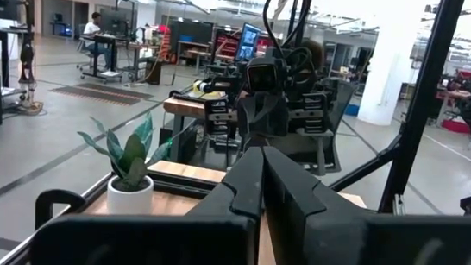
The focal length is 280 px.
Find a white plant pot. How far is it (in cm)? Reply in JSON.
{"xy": [127, 203], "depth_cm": 59.6}
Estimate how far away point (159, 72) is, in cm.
527.1
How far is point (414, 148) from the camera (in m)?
0.67
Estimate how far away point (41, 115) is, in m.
3.58
